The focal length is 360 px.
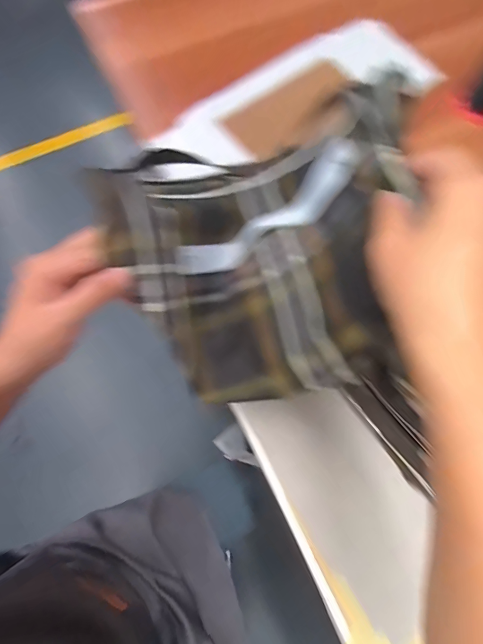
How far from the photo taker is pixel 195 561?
516 millimetres

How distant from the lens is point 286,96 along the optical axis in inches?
21.34

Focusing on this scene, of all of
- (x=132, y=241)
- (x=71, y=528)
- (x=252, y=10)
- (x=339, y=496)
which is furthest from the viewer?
(x=252, y=10)

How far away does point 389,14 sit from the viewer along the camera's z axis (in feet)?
2.11

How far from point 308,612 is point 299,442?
61.0cm

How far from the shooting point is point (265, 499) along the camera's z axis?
602mm

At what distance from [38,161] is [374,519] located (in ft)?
4.74

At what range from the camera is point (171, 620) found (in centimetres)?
42.8

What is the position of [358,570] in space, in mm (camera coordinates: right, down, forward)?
(117, 248, 364)

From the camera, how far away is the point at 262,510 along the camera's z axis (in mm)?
604

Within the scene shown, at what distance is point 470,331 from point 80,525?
550 millimetres

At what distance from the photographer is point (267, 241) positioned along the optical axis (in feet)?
1.11

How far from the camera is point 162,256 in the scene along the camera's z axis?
0.29 m

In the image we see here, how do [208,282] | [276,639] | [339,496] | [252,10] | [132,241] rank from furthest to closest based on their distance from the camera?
[276,639]
[252,10]
[339,496]
[208,282]
[132,241]

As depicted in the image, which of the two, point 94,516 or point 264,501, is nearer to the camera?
point 94,516

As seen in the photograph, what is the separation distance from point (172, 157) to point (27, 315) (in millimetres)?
183

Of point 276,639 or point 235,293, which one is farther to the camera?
point 276,639

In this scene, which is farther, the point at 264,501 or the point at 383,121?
the point at 264,501

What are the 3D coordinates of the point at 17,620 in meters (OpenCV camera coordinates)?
(-0.140, 0.187, 0.228)

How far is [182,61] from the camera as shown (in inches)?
22.33

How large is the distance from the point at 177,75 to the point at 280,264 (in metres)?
0.44

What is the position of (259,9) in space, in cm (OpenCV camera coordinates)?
(3.0, -50.9, 59.4)

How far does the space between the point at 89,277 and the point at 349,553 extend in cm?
36.4
